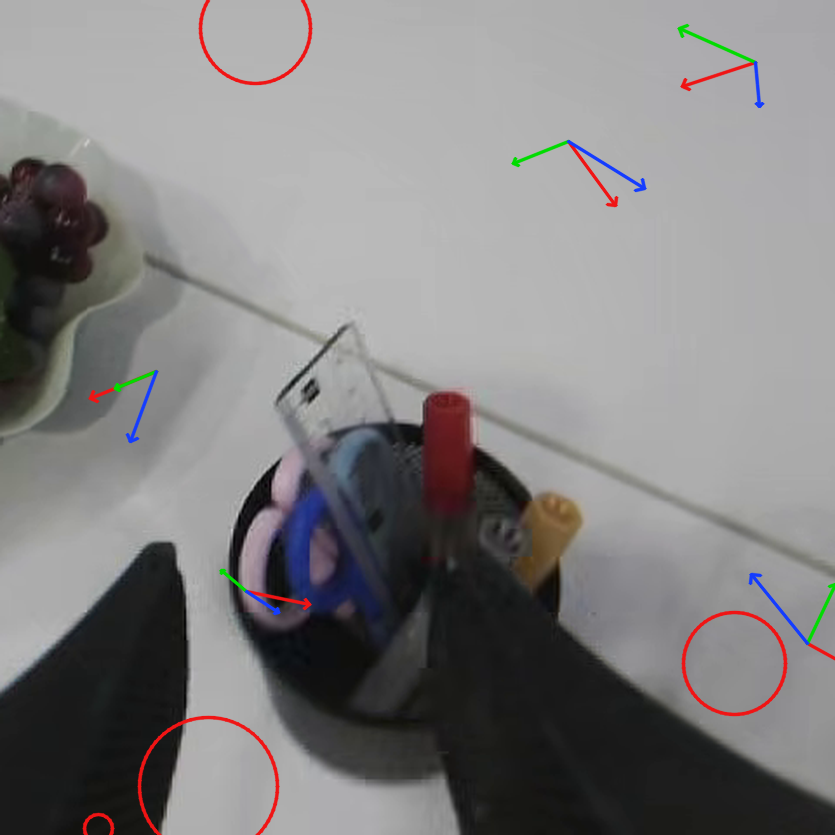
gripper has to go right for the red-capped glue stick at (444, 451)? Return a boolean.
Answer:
True
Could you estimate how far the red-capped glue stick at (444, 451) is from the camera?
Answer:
8.0 in.
